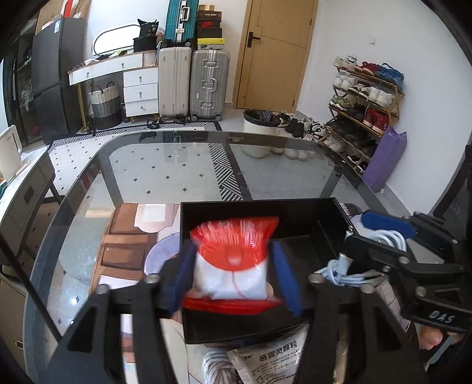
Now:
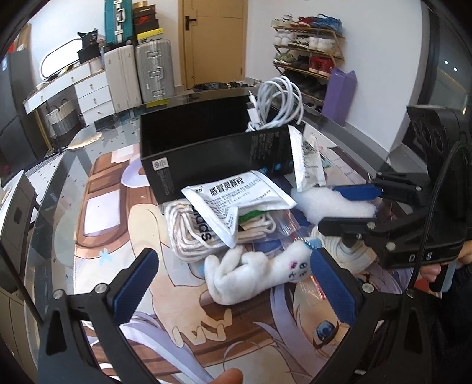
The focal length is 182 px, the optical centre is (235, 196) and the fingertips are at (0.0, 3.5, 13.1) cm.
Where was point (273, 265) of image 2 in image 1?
out of view
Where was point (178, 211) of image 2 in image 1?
[219, 369]
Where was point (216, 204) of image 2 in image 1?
[262, 370]
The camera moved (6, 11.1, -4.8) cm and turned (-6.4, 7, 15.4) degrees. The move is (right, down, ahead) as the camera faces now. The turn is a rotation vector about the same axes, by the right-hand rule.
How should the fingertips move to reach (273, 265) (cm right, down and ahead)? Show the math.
Match in image 1: out of view, so can't triangulate
Depth by eye ≈ 12.2 cm
Right of the camera ≈ 2.7 cm
Down from the camera ≈ 4.9 cm
From the fingertips = (right, down, depth) − fingertips = (2.7, 4.9, 12.2) − (0.0, 3.5, 13.1) = (2.7, 1.4, -0.9) cm
Is that point where the fingertips would close? maybe
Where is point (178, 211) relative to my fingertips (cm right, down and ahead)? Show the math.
Match in image 1: (219, 369)
Lens distortion: too large to triangulate
Depth by eye ≈ 15.5 cm
Right of the camera = (x − centre x) × depth / focal length = (178 − 235) × 15.5 / 182 = -4.9 cm
Down from the camera = (y − centre y) × depth / focal length = (211 − 196) × 15.5 / 182 = 1.3 cm
From the fingertips = (right, down, depth) − fingertips = (-4.9, 1.3, 15.5) − (0.0, 3.5, 13.1) = (-4.9, -2.2, 2.4) cm
Is that point where the fingertips would close? no
